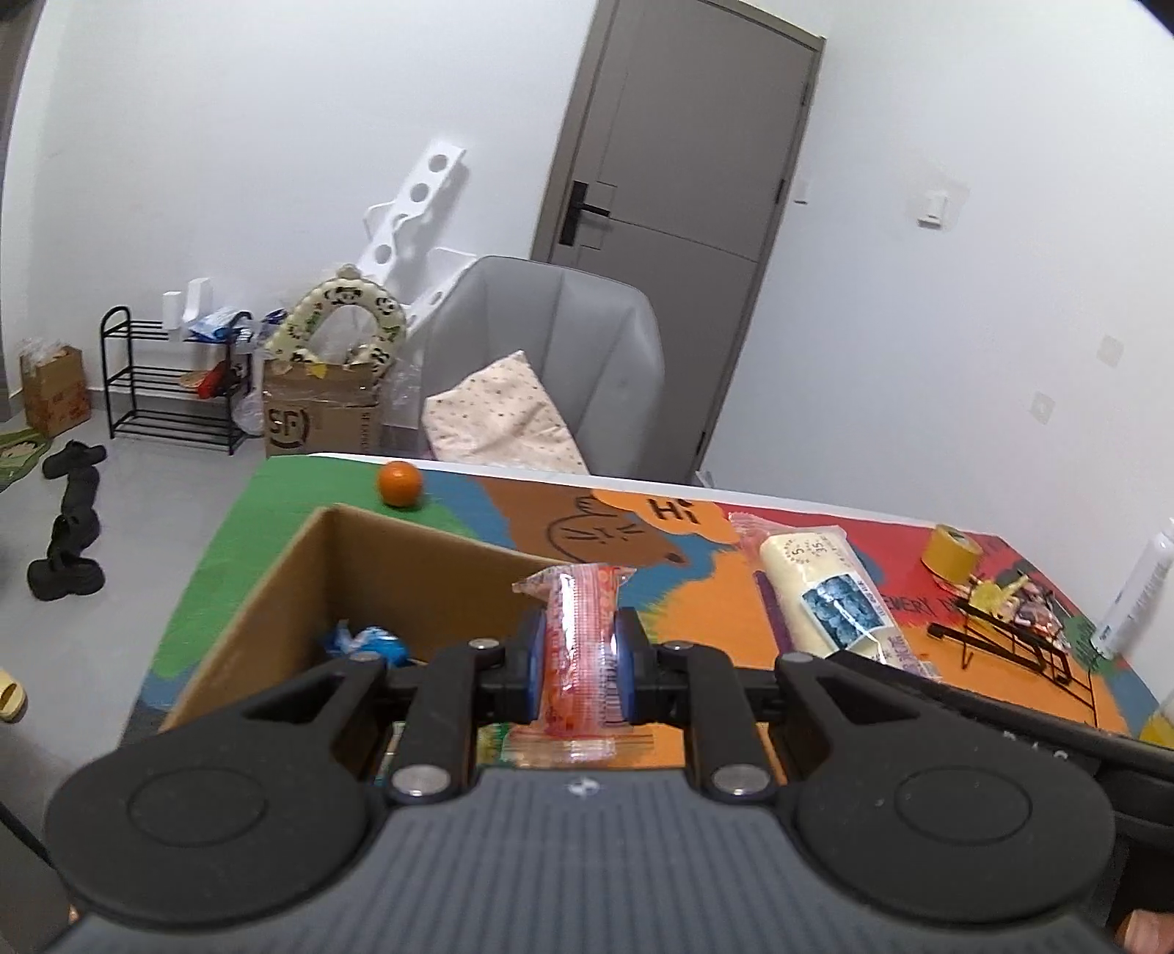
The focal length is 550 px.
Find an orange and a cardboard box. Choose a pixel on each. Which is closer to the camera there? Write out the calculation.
Orange: at (401, 481), depth ≈ 46.7 cm
Cardboard box: at (315, 405), depth ≈ 157.8 cm
Compare the depths: 46.7 < 157.8
Answer: orange
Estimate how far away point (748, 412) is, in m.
1.968
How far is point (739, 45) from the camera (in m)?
1.466
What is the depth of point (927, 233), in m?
1.103
